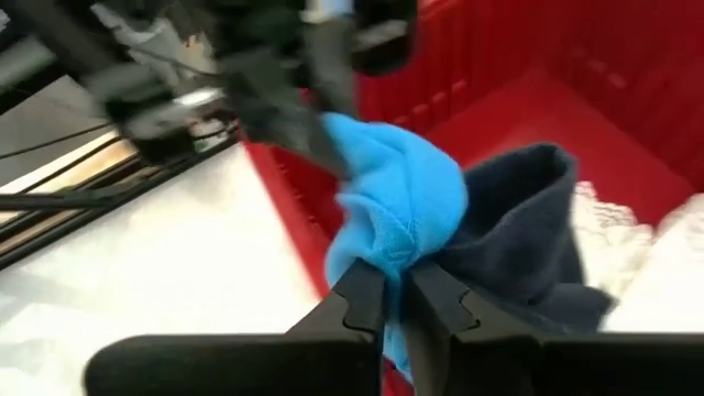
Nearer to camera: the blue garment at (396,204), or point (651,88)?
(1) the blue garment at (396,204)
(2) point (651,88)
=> (1) the blue garment at (396,204)
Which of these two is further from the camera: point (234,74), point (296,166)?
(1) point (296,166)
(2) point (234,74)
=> (1) point (296,166)
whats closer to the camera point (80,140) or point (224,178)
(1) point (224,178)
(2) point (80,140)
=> (1) point (224,178)
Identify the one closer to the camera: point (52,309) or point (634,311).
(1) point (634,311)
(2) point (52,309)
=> (1) point (634,311)
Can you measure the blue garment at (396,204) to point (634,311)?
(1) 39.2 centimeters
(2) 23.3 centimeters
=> (1) 39.2 centimeters
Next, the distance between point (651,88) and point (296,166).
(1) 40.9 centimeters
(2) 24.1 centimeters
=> (1) 40.9 centimeters
